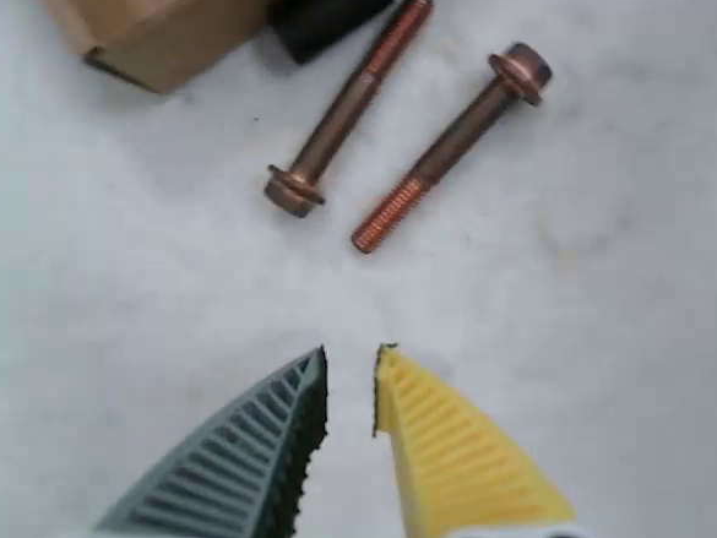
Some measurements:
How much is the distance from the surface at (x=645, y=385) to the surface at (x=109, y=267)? 20cm
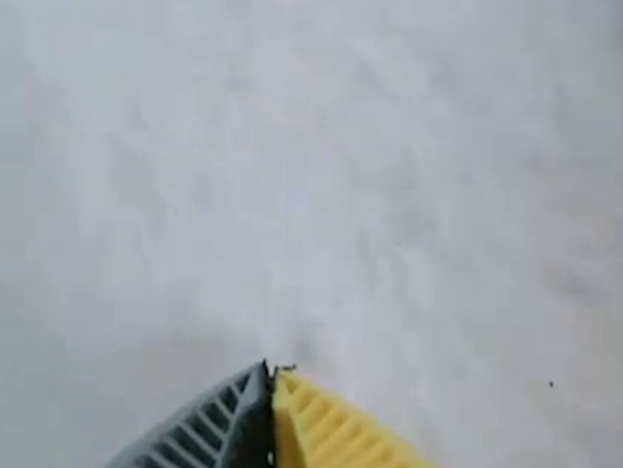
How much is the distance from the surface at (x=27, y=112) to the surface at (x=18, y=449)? 8cm
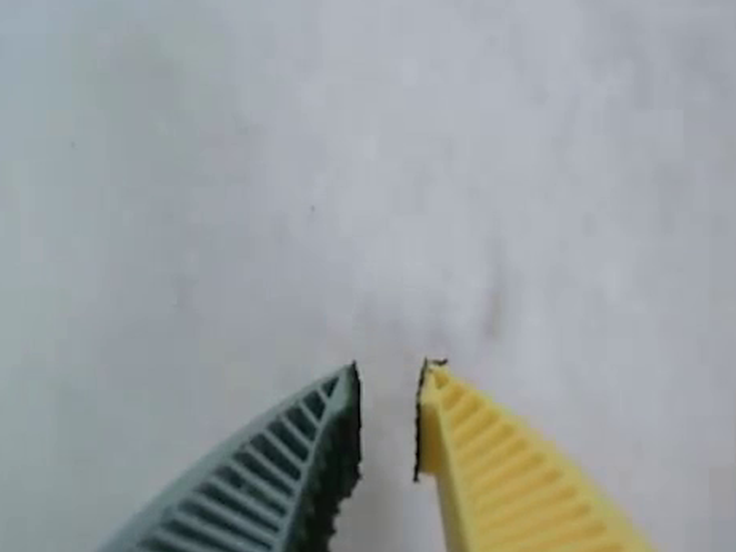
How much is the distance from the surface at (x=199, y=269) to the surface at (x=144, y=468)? 6cm
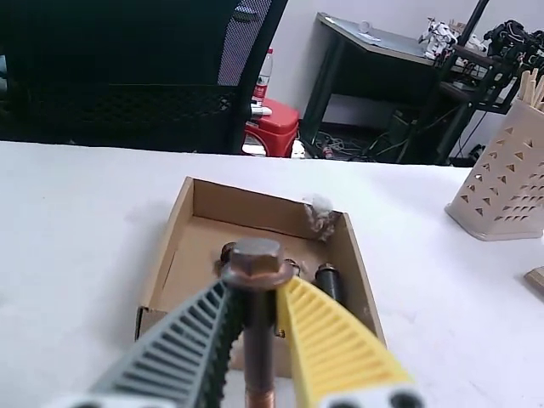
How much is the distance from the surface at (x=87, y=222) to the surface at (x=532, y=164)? 50cm
